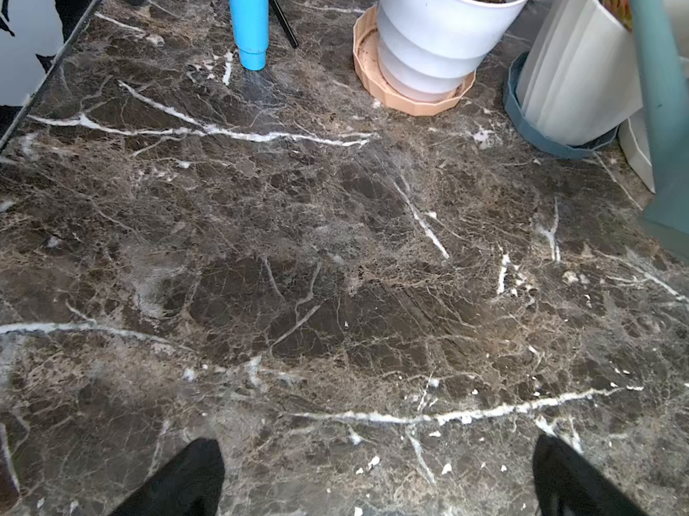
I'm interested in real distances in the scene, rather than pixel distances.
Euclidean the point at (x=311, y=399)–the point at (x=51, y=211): 236 millimeters
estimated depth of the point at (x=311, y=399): 250 millimeters
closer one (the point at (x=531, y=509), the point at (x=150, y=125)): the point at (x=531, y=509)
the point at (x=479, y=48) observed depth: 278 millimeters
